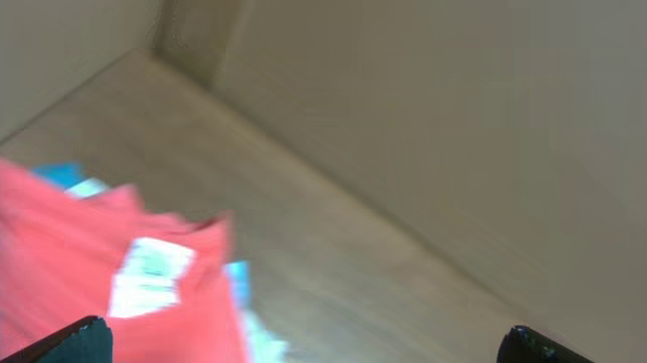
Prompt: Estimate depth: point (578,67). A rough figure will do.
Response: about 41 cm

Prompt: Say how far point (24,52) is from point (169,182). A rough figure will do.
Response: about 20 cm

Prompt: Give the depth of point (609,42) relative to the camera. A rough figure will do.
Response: about 39 cm

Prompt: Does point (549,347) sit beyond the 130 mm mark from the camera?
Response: no

